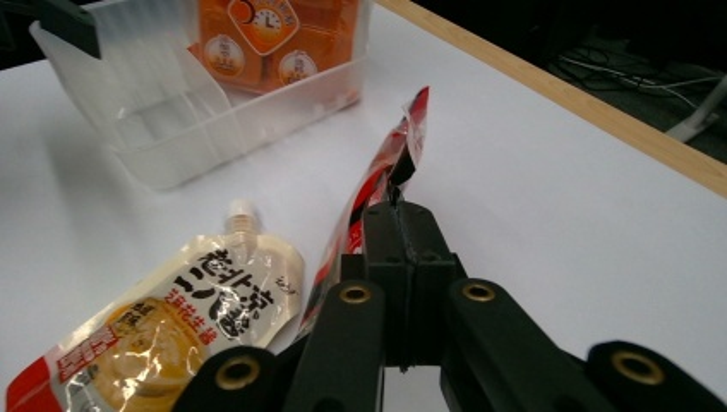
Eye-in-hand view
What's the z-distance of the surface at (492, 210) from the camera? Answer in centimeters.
about 28.1 centimeters
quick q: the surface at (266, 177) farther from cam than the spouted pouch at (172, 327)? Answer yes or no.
yes
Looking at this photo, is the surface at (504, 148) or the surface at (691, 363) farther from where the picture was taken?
the surface at (504, 148)
